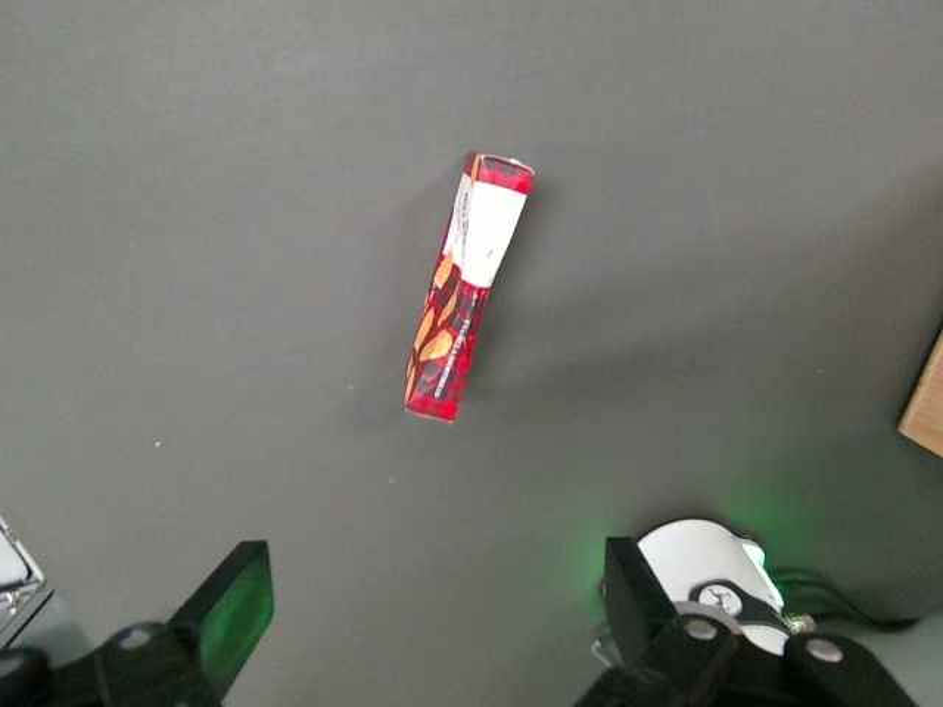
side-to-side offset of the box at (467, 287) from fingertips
right 0.8 centimetres
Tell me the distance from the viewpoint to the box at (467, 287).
about 42.9 centimetres
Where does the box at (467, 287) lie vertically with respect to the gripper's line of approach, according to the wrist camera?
up 6.2 centimetres
